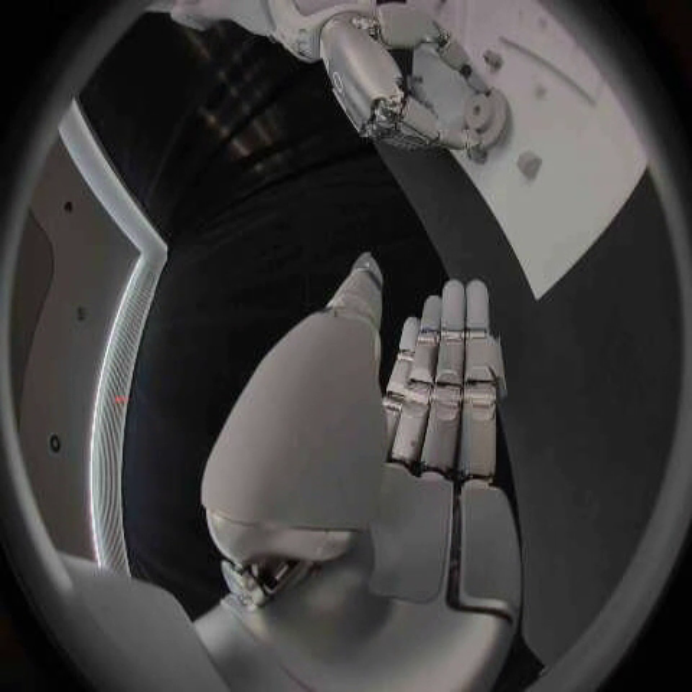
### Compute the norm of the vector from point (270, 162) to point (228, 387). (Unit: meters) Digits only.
1.449

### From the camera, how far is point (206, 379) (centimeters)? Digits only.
78.3

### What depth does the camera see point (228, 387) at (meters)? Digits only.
0.752

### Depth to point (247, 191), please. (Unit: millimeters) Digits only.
1362

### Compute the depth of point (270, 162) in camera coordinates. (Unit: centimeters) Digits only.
126.9

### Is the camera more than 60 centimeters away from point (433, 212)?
Nope.

